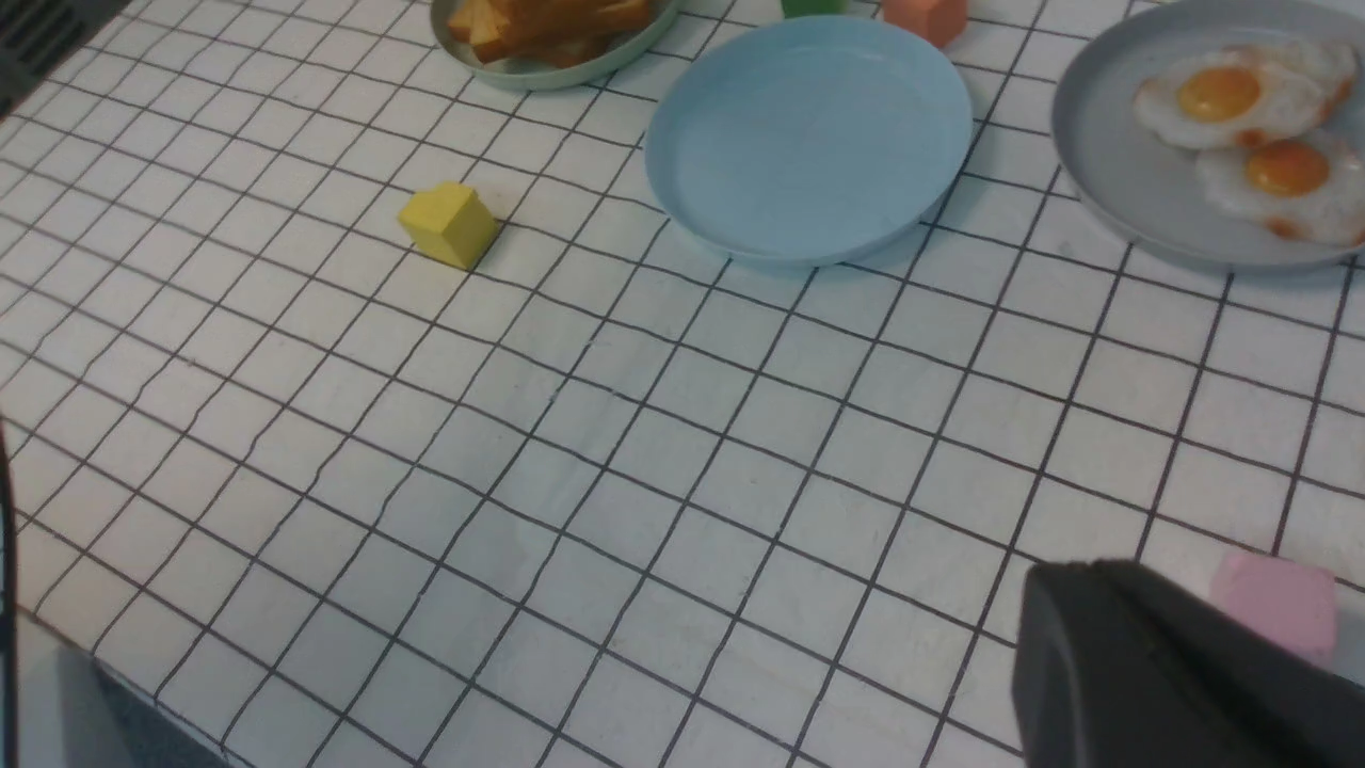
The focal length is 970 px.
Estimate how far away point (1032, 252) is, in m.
0.502
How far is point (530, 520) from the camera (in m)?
0.480
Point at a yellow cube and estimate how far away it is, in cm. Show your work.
Location: (448, 222)
Edges: (414, 194), (485, 250)
Size in pixels = √((485 − 414)² + (250 − 194)²) = 90 px
Real size ≈ 5.1 cm
Depth = focal length × real size ÷ size in pixels = 970 × 5.1 ÷ 90 = 55.0 cm
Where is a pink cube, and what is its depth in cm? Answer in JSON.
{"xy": [1277, 593], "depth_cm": 36.1}
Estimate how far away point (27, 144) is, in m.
0.733
